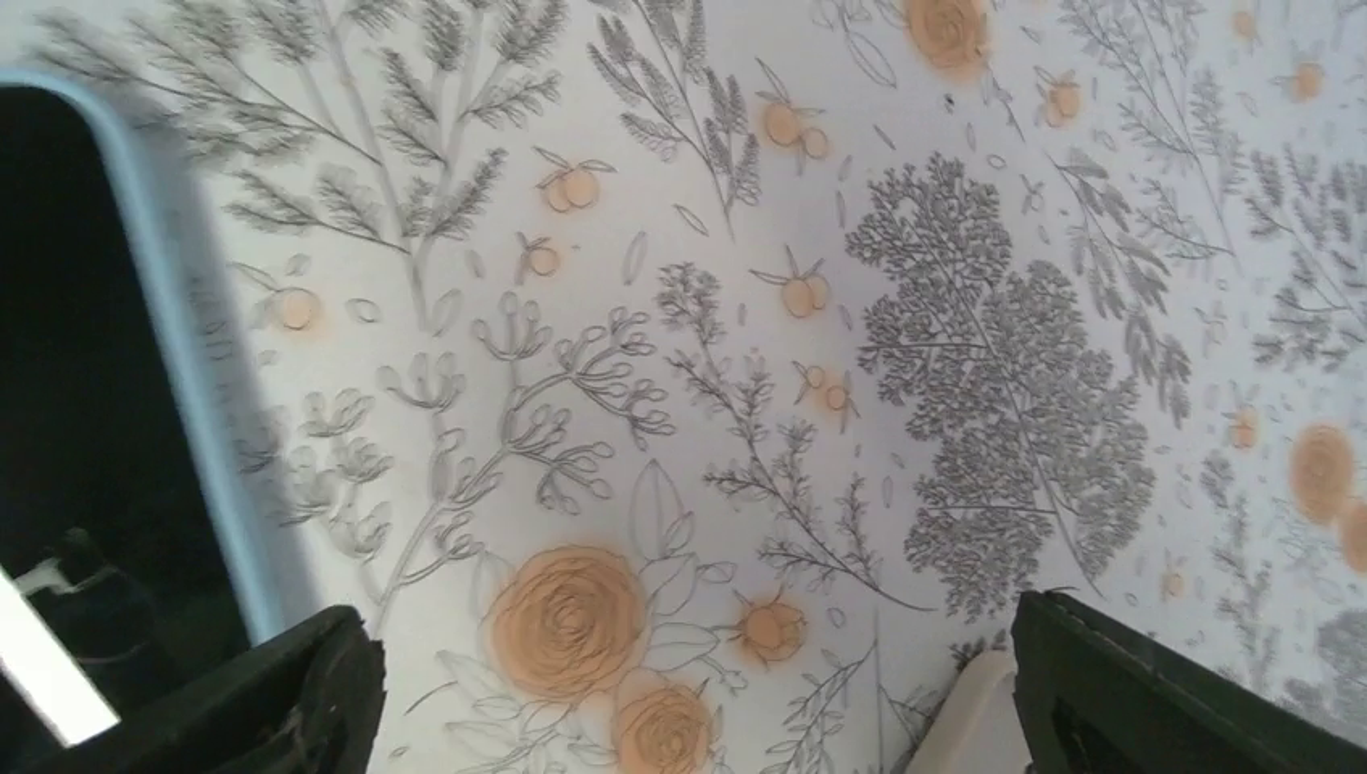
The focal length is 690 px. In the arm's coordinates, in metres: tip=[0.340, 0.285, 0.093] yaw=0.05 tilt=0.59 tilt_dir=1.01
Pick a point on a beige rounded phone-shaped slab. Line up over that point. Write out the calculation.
Beige rounded phone-shaped slab: pixel (976, 740)
Where the gripper would land: (585, 540)
Gap right in the image ≈ 0.125 m
Gap up in the image ≈ -0.072 m
Image right, in the arm's axes = (cos(yaw), sin(yaw)) = (cos(0.05), sin(0.05)) = (0.999, 0.050)
Image up, in the arm's axes = (-sin(yaw), cos(yaw)) = (-0.050, 0.999)
Move = gap right * image right + gap up * image up = 0.125 * (0.999, 0.050) + (-0.072) * (-0.050, 0.999) = (0.128, -0.066) m
Target = tip + move = (0.340, 0.285) + (0.128, -0.066) = (0.468, 0.219) m
Distance to move = sqrt(0.128^2 + (-0.066)^2) = 0.144 m
Already lined up (within 0.02 m)? 0.144 >= 0.02, so no
